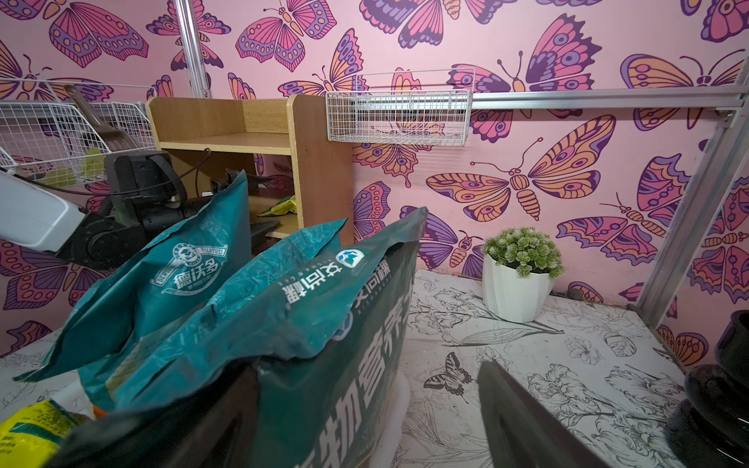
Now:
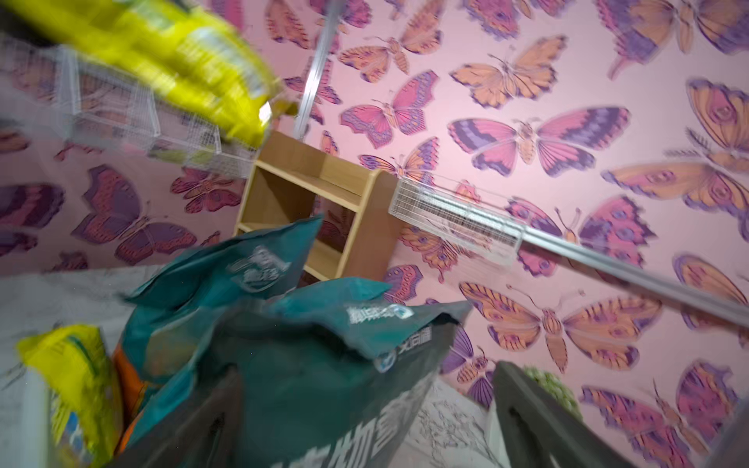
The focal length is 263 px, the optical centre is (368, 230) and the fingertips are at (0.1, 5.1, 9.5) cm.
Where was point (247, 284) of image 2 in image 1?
[185, 288]
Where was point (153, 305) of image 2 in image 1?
[85, 362]
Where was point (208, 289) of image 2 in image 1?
[143, 315]
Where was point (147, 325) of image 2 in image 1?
[96, 378]
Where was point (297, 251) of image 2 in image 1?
[229, 229]
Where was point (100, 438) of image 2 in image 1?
out of view
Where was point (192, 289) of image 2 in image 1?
[127, 321]
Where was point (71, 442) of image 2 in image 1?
out of view
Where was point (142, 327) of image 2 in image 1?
[92, 382]
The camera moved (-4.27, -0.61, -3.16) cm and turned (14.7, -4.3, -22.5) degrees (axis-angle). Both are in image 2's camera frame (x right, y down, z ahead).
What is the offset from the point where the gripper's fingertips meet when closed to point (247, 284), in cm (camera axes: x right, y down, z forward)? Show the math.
In image 1: (185, 288)
Lens distortion: small
Corrected for the turn = (185, 288) rotated by (-14.7, 4.3, 22.5) degrees = (183, 283)
Disparity in x = 183 - 247 = -64 px
Pixels from centre = 183 - 368 = -185 px
Depth = (focal length * move right - pixels from centre * move ahead) / disparity = (263 * (-4.27) - (-185) * (-3.16)) / (-64) = (-1123.01 - 584.6) / (-64) = -1707.61 / (-64) = 26.7 cm
Right of the camera: about -12.1 cm
Down from the camera: about 5.1 cm
Offset = (right, down, depth) - fingertips = (-12.1, 5.1, 26.7) - (0.1, 5.1, 9.5) = (-12.2, 0.0, 17.2) cm
Between the fingers? no
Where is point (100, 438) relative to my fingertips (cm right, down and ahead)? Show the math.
In image 1: out of view, so can't triangulate
Depth: about 19.2 cm
Right of the camera: about -19.5 cm
Down from the camera: about 14.2 cm
Offset = (right, down, depth) - fingertips = (-19.5, 14.2, 19.2) - (0.1, 5.1, 9.5) = (-19.6, 9.1, 9.7) cm
Between the fingers? no
